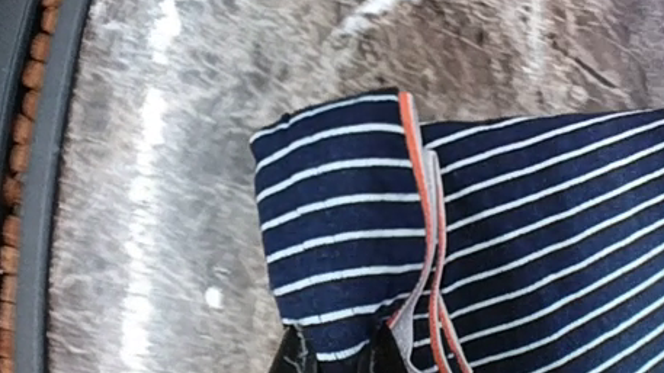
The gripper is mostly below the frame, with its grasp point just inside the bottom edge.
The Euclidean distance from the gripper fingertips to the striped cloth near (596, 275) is 2.8 inches.
